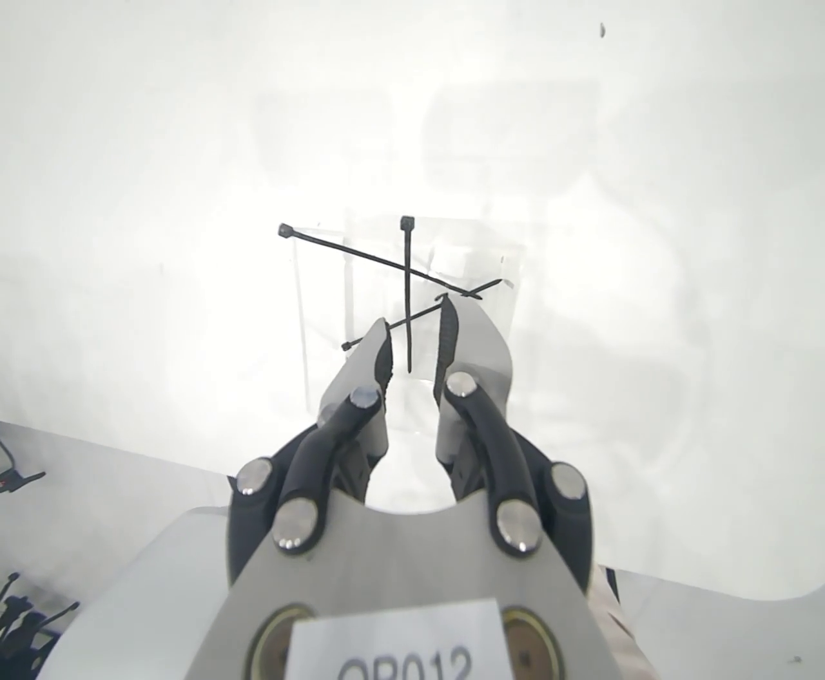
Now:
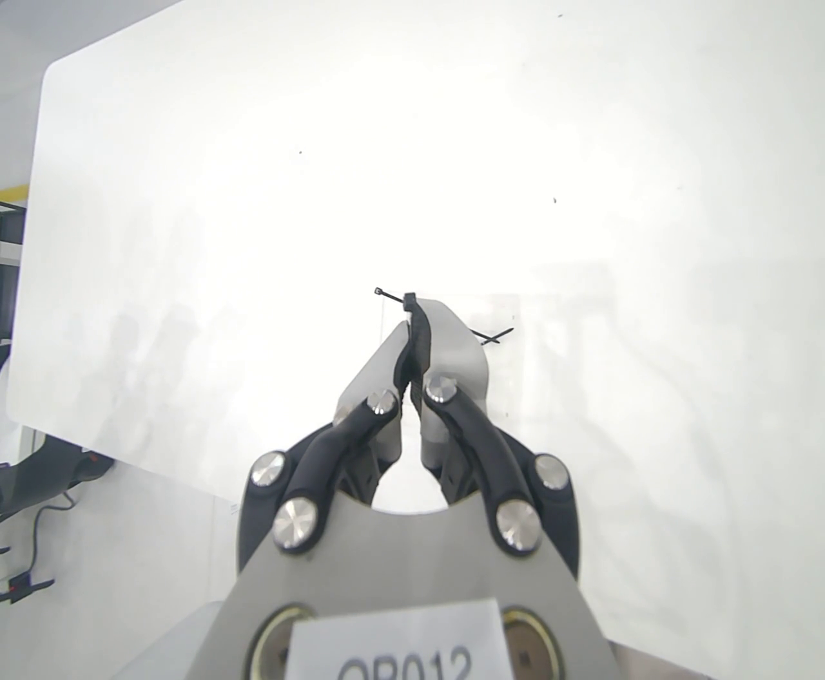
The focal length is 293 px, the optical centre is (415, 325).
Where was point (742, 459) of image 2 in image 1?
[736, 428]
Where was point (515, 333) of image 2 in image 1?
[503, 286]
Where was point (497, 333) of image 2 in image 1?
[477, 284]
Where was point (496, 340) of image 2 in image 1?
[477, 295]
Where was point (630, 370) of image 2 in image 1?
[645, 334]
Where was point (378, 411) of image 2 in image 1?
moved
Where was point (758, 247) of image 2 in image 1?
out of view
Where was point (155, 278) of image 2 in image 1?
out of view
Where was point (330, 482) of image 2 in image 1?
on the gripper
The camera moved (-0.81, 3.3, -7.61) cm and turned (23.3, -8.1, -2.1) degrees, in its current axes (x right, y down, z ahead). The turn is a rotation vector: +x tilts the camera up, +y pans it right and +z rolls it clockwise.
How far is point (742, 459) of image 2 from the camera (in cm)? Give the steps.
Match in image 1: (736, 428)
Lens distortion: small
Without the rotation = (736, 428) rotated by (-23.3, 8.1, 2.1) degrees = (984, 673)
Disparity in x = 984 - 742 = 242 px
Pixels from centre = 984 - 415 = 569 px
Depth = (focal length * move right - pixels from centre * move ahead) / disparity = (293 * (-0.81) - 569 * (-7.61)) / 242 = (-237.33 - (-4330.09)) / 242 = 4092.76 / 242 = 16.9 cm
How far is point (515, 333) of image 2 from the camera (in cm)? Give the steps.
Match in image 1: (503, 286)
Lens distortion: small
Without the rotation = (503, 286) rotated by (-23.3, 8.1, 2.1) degrees = (554, 413)
Disparity in y = 413 - 333 = 80 px
Pixels from centre = 413 - 325 = 88 px
Depth = (focal length * move down - pixels from centre * move ahead) / disparity = (293 * 3.3 - 88 * (-7.61)) / 80 = (966.9 - (-669.68)) / 80 = 1636.58 / 80 = 20.5 cm
